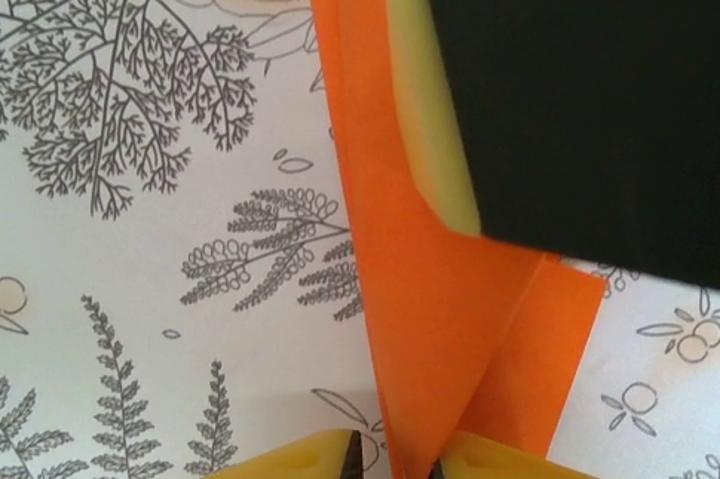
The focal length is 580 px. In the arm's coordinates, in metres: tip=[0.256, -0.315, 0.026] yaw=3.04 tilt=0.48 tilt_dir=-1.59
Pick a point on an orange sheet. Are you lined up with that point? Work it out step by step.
Orange sheet: at (477, 322)
Spot straight below the gripper: (393, 454)
Gap right in the picture ≈ 0.013 m
Gap up in the picture ≈ 0.023 m
Picture right, in the arm's axes = (cos(yaw), sin(yaw)) = (cos(3.04), sin(3.04)) = (-0.995, 0.101)
Picture up, in the arm's axes = (-sin(yaw), cos(yaw)) = (-0.101, -0.995)
Move = gap right × picture right + gap up × picture up = 0.013 × (-0.995, 0.101) + 0.023 × (-0.101, -0.995) = (-0.015, -0.022) m
Goal = tip + move = (0.256, -0.315) + (-0.015, -0.022) = (0.241, -0.337) m
Distance to move = √((-0.015)² + (-0.022)²) = 0.027 m
Lined up (within 0.02 m)? 0.027 ≥ 0.02, so no
